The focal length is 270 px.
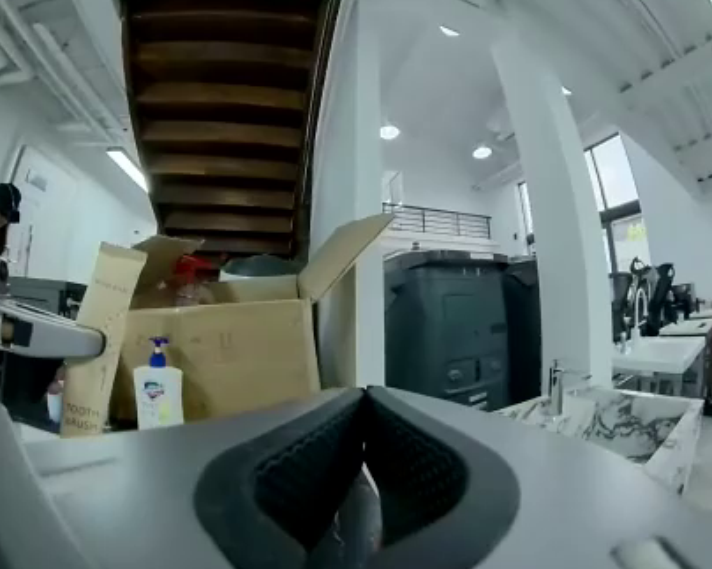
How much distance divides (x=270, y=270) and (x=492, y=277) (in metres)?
1.086

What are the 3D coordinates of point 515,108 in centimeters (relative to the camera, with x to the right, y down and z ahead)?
(82.4, -90.2, 107.2)

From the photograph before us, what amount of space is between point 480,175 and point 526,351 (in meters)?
5.934

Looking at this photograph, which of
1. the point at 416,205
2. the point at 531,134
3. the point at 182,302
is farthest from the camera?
the point at 416,205

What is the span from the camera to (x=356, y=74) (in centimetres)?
89.4

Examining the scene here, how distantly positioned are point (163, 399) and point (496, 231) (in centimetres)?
674.9

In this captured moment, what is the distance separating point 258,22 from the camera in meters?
1.060

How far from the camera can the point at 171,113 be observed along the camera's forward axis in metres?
1.420

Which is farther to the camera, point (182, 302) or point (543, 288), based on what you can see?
point (543, 288)

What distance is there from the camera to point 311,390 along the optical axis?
554 millimetres

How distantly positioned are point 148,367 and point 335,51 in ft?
6.549

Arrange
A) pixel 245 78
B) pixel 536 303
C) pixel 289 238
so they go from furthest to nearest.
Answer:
pixel 289 238 → pixel 245 78 → pixel 536 303

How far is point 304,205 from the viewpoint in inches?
96.36

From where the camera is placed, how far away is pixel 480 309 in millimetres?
1033

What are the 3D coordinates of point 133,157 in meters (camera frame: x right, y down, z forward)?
(-2.496, -1.347, 2.277)

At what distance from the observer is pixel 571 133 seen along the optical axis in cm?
90.3

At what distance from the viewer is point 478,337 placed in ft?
3.314

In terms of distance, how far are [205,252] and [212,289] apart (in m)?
1.647

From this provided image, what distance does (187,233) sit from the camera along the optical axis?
2.222m

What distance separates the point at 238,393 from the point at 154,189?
6.958ft

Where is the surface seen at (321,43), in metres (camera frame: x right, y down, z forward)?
(-0.219, -1.414, 1.211)

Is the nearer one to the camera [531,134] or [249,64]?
[531,134]

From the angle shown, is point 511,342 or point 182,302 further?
point 511,342
